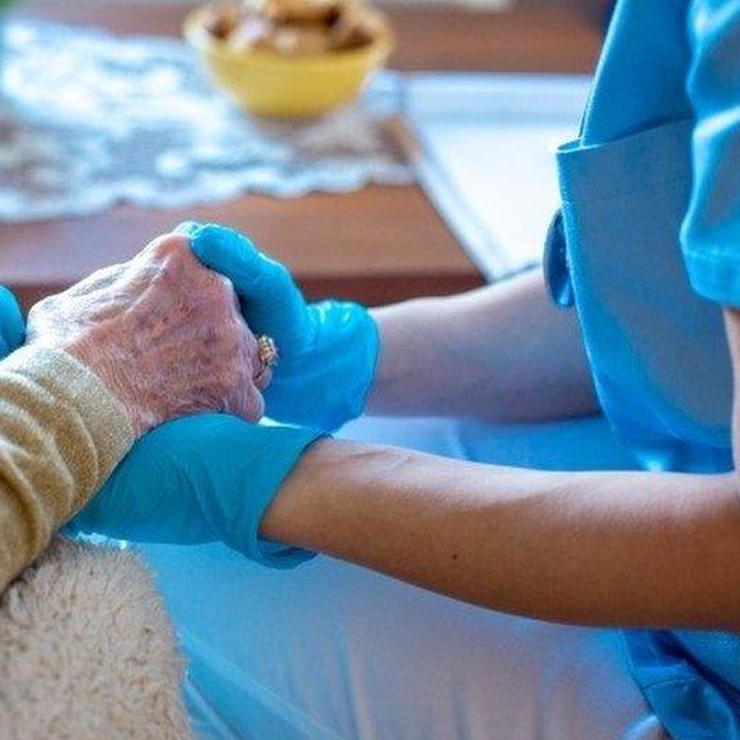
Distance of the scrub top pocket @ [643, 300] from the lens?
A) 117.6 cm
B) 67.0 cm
A)
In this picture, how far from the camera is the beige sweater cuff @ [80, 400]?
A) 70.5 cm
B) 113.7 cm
B)
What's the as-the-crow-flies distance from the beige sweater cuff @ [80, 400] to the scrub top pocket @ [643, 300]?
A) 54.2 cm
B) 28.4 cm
B)
